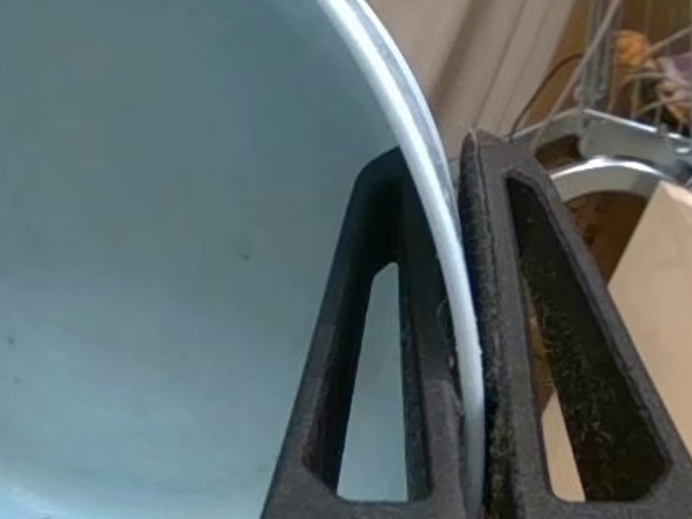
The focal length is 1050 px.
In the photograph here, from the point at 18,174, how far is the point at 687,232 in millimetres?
806

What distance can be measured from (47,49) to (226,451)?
0.239 ft

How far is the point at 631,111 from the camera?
1.082m

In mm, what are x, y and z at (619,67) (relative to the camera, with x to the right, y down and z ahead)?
(293, -205, 1114)

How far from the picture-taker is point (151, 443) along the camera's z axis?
0.603 ft

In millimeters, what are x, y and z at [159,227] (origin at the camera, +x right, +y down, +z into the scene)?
(-31, -5, 177)

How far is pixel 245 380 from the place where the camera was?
0.180 m

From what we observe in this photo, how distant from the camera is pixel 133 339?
184 mm

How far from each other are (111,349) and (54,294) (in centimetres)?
1.4

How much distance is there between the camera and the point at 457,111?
1.645 m

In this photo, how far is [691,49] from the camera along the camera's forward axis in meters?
1.089

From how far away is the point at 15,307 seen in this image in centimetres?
18.5

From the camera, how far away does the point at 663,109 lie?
1.068m

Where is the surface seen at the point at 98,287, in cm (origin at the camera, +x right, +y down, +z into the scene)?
(-4.3, 0.5, 18.4)

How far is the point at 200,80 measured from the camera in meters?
0.162
